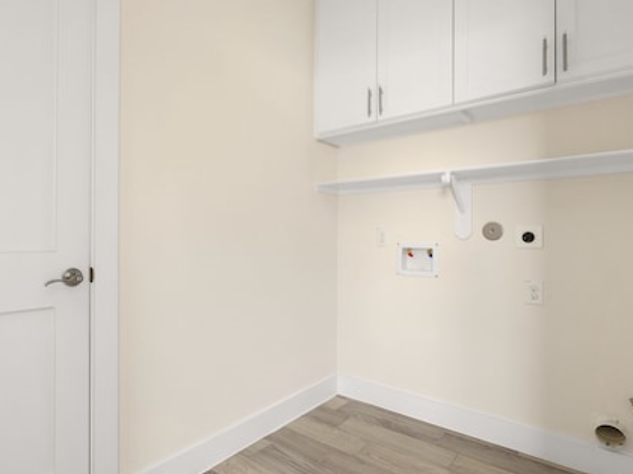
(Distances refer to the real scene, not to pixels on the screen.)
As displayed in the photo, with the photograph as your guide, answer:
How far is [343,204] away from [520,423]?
1.52 m

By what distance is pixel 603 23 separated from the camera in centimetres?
164

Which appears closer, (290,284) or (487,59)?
(487,59)

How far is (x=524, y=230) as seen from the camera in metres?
1.99

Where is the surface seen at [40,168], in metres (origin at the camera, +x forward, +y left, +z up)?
(1.17, 0.93, 0.23)

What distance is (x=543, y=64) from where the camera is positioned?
1.74 metres

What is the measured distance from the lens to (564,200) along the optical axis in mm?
1915

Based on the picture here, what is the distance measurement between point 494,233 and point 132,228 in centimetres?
174

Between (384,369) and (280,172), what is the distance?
135cm

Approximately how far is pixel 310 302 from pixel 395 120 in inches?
45.7

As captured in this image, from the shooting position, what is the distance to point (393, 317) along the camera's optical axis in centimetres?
236

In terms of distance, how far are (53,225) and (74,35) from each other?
670mm

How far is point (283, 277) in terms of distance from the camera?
7.11 ft

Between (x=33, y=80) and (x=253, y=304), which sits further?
(x=253, y=304)

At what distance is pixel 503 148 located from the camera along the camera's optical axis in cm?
205

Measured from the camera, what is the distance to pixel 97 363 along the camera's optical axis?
1.30 metres

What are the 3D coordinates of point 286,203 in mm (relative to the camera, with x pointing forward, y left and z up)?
(2187, 192, 193)

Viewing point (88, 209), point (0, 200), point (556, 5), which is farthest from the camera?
point (556, 5)

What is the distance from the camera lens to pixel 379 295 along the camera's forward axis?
7.93ft

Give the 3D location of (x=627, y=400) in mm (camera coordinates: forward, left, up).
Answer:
(1777, -1297, -698)

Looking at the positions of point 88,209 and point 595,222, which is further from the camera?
point 595,222

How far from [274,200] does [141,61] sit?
0.94 meters

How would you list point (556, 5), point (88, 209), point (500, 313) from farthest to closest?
point (500, 313) > point (556, 5) > point (88, 209)
